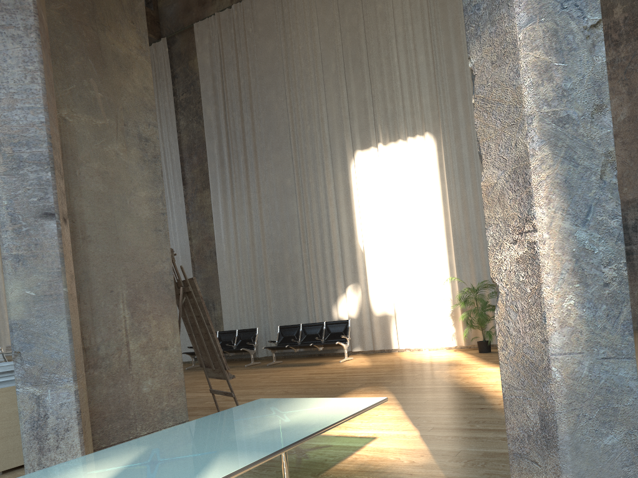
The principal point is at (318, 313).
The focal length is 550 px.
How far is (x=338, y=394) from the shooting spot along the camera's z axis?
23.0 ft

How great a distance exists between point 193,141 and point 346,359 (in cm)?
746

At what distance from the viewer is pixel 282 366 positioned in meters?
11.3

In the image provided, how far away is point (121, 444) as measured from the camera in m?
2.69

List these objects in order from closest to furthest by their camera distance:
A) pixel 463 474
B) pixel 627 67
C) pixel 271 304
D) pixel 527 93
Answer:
pixel 527 93 → pixel 463 474 → pixel 627 67 → pixel 271 304

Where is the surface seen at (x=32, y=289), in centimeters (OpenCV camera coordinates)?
(-164, -14, 313)

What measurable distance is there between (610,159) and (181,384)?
402 centimetres

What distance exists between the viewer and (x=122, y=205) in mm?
4544

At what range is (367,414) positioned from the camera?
5.54 meters

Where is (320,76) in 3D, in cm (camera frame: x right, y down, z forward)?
(3, -532, 1228)

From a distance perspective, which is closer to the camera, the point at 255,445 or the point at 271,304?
the point at 255,445

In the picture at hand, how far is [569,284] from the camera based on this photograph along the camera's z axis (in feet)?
5.65

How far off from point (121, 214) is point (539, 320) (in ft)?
12.2

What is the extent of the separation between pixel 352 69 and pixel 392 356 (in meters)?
6.24

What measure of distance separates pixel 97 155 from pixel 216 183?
385 inches

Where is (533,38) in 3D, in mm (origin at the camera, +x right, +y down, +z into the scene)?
(669, -855, 1707)

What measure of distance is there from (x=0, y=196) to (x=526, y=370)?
2925 mm

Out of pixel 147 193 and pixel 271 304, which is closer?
pixel 147 193

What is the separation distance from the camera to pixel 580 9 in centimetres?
175

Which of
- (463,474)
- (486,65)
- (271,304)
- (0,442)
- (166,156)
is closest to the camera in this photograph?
(486,65)

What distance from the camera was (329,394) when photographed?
7018mm

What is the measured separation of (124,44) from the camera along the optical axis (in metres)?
4.71

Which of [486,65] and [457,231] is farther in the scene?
[457,231]
